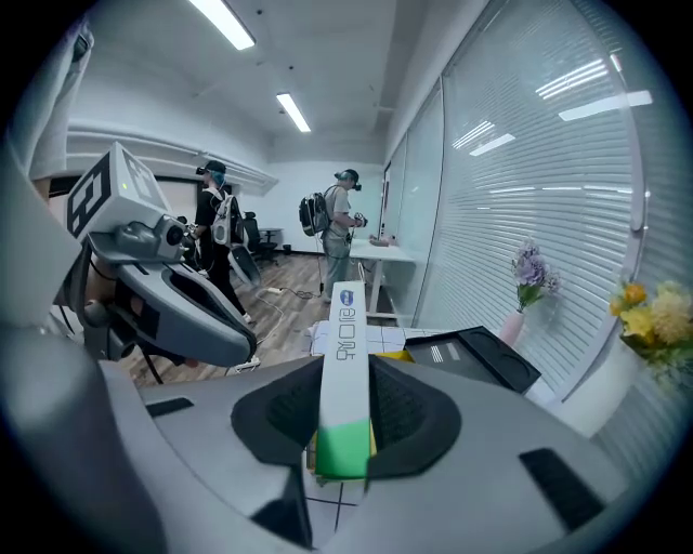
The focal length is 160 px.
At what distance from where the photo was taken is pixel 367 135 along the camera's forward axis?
331.9 centimetres

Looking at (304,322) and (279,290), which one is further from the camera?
(279,290)

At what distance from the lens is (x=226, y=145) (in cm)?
216.5

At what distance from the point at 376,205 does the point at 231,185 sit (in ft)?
11.510

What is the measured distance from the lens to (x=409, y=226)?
167.3 cm

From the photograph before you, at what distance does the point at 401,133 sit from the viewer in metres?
1.948

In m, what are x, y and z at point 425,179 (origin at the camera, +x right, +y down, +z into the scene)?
(0.688, -0.887, 1.276)

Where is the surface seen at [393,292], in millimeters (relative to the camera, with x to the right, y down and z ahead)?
(597, 211, 2136)

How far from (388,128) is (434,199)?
3449 mm

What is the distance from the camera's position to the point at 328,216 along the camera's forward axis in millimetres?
1782

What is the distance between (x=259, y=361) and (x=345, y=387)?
137.9 cm

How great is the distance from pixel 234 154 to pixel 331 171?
223.3 cm

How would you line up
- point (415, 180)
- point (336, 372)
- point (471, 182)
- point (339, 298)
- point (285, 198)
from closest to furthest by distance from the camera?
1. point (336, 372)
2. point (339, 298)
3. point (471, 182)
4. point (415, 180)
5. point (285, 198)

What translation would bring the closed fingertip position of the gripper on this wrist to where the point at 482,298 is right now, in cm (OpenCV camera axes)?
(60.3, 4.2, 50.4)

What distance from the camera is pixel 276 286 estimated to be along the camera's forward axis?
2.439 metres

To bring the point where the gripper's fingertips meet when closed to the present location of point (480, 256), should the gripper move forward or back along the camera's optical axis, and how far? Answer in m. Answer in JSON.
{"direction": "forward", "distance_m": 0.539}

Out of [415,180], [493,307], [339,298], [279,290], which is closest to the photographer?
[339,298]

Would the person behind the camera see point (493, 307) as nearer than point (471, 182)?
Yes

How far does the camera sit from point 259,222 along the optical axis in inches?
155.06

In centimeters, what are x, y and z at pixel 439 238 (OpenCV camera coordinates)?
(63.9, -27.2, 106.0)

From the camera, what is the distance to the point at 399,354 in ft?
1.073

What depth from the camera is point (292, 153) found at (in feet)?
11.582

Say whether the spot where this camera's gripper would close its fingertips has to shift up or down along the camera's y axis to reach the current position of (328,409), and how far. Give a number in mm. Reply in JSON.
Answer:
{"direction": "down", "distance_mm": 18}

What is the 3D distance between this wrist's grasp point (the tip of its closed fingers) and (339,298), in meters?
0.040

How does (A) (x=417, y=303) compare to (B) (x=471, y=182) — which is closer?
(B) (x=471, y=182)

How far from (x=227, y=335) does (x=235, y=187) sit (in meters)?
4.474

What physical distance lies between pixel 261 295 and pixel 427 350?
89.78 inches
